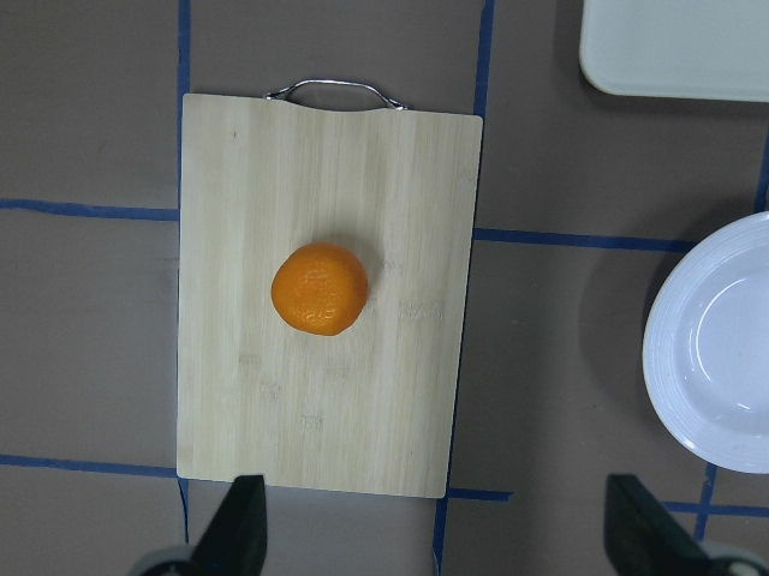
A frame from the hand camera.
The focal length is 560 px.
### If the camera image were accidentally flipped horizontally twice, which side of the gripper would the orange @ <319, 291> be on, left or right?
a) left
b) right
a)

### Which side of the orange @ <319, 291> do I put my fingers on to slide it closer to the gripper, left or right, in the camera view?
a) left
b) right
a)

